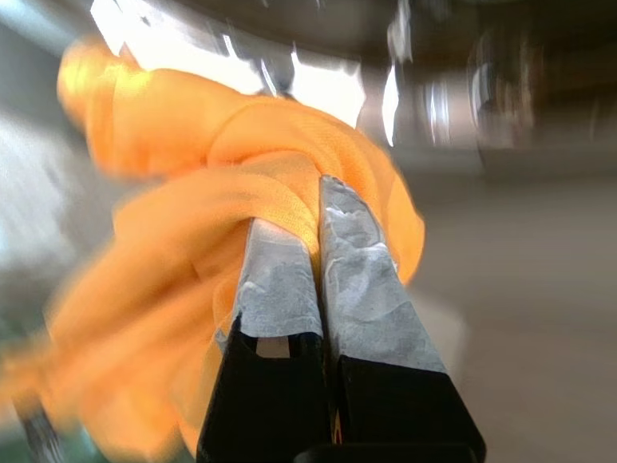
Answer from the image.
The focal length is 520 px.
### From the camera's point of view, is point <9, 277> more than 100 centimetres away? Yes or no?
no

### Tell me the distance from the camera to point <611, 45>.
26.4 centimetres

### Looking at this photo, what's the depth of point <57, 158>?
60.9 centimetres

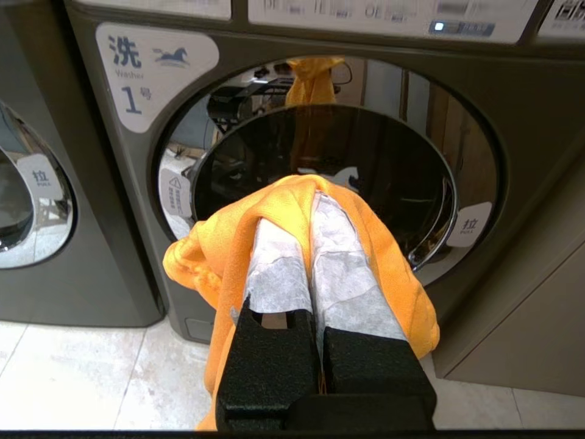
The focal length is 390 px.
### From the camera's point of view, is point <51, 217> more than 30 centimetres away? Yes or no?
yes

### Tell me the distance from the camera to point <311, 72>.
46.7 centimetres

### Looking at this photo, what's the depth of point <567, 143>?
53.4 centimetres

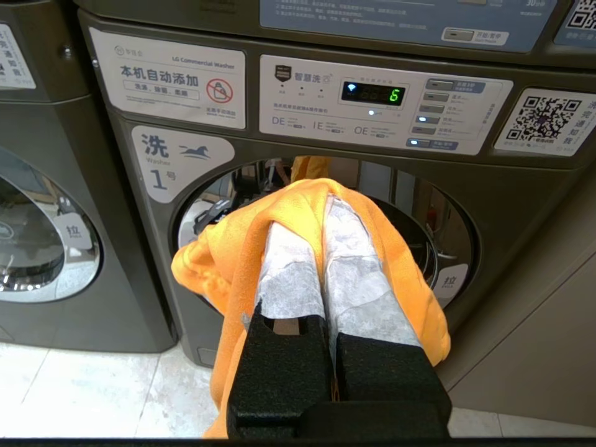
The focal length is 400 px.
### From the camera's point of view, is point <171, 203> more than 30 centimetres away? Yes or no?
yes

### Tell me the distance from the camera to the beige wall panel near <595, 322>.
80.3 centimetres

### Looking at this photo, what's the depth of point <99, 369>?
115.7 centimetres

